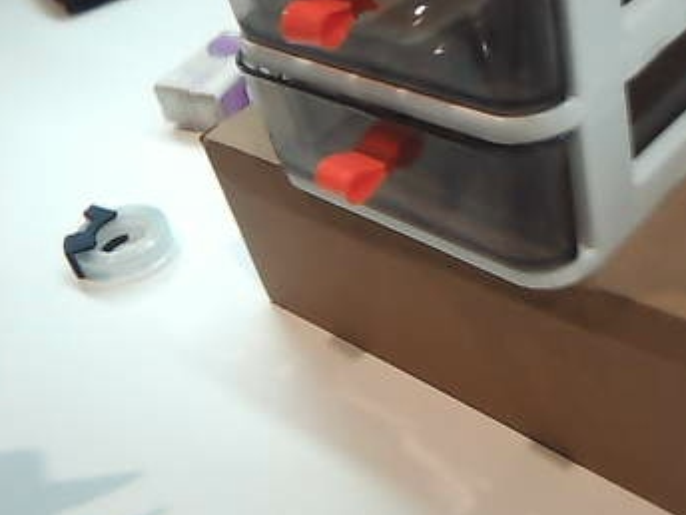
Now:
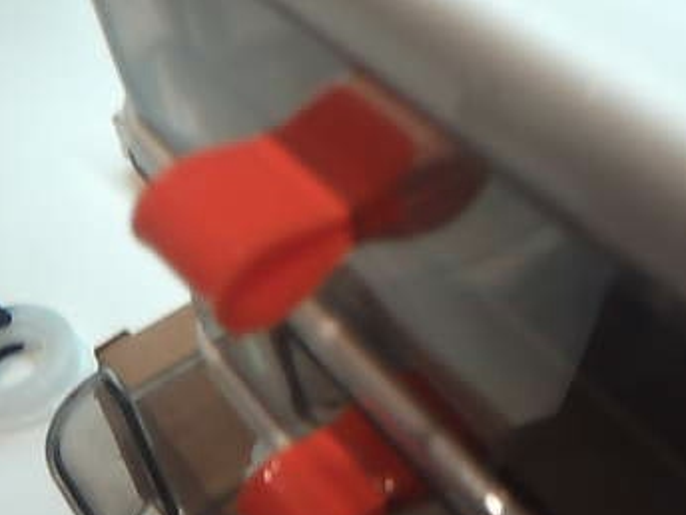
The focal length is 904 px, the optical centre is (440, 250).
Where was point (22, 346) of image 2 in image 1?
[128, 236]
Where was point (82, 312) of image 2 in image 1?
[164, 209]
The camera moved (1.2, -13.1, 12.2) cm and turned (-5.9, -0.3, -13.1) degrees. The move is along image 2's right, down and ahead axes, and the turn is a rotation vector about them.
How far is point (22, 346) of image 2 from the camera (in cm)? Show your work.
Match in image 1: (128, 236)
Lens distortion: small
With the camera's turn undone = (128, 236) rotated by (5.9, 0.3, 13.1) degrees = (152, 73)
Shift in y = 73 − 346 = -273 px
Pixels from centre = 73 − 250 = -177 px
Depth = (focal length × move down − pixels from centre × move ahead) ÷ shift = (904 × (-13.1) − (-177) × 12.2) ÷ (-273) = (-11842.4 − (-2159.4)) ÷ (-273) = -9683 ÷ (-273) = 35.5 cm
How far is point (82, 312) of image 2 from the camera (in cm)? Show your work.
Match in image 1: (164, 209)
Lens distortion: small
With the camera's turn undone = (164, 209) rotated by (5.9, 0.3, 13.1) degrees = (193, 54)
Shift in y = 54 − 312 = -258 px
Pixels from centre = 54 − 250 = -196 px
Depth = (focal length × move down − pixels from centre × move ahead) ÷ shift = (904 × (-13.1) − (-196) × 12.2) ÷ (-258) = (-11842.4 − (-2391.2)) ÷ (-258) = -9451.2 ÷ (-258) = 36.6 cm
